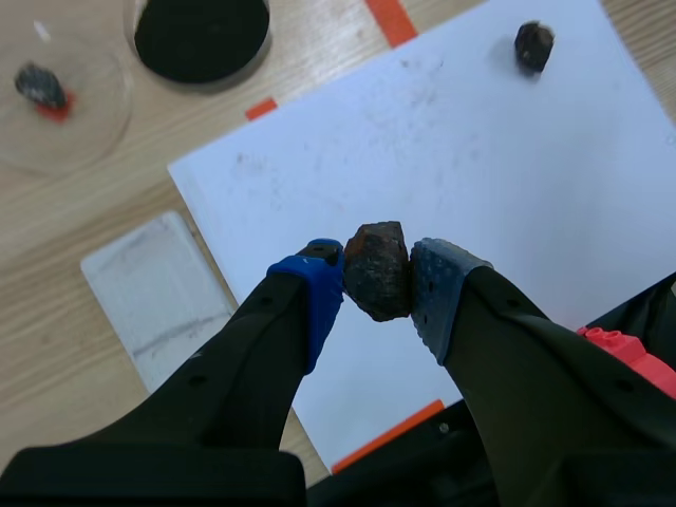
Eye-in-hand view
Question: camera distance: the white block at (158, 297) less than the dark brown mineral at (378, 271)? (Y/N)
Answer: N

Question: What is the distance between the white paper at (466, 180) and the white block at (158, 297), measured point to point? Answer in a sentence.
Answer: They're about 19.4cm apart.

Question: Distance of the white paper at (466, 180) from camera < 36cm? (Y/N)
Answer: Y

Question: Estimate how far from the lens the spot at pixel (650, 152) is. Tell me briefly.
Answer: Close to 26.6cm.

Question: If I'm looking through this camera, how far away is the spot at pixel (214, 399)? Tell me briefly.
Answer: Depth: 7.1cm.

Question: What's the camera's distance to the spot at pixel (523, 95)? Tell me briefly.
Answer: Roughly 26.5cm from the viewpoint.

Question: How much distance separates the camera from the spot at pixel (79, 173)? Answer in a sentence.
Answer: The spot at pixel (79, 173) sits about 24.8cm away.

